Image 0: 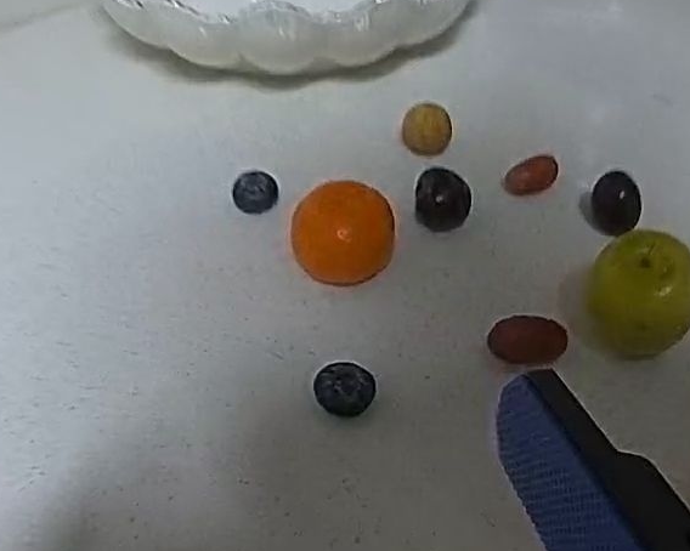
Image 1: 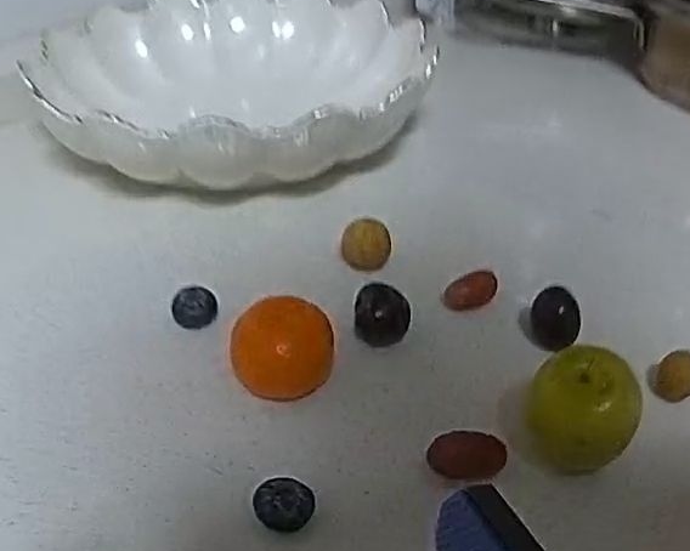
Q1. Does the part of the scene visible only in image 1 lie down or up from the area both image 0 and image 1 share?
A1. up

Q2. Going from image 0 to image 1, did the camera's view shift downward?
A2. no

